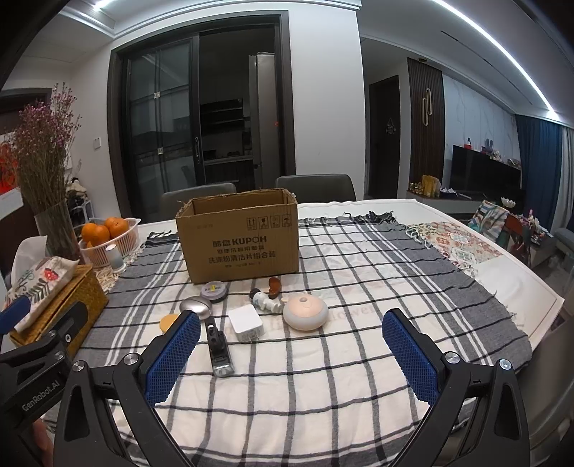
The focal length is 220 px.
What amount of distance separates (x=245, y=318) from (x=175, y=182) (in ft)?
5.616

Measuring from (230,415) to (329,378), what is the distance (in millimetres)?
133

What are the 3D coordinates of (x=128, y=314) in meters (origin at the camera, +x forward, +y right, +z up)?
(0.342, -0.326, -0.134)

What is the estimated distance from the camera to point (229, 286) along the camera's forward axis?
429mm

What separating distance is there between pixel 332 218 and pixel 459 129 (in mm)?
3351

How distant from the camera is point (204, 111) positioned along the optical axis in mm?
3002

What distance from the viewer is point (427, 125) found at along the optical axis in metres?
2.236

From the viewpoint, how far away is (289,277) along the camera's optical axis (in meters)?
0.452

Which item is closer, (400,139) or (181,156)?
(181,156)

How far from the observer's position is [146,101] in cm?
124.2

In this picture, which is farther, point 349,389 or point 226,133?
point 226,133

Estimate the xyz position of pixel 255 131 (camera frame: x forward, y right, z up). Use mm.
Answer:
(1673, -299, 976)

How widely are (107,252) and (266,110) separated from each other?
1656 mm

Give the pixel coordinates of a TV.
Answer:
(484,172)

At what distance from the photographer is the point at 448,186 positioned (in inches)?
104.41

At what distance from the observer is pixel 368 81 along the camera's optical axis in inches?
116.26

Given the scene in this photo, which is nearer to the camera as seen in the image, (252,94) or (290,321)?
(290,321)

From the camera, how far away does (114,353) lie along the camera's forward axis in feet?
0.827
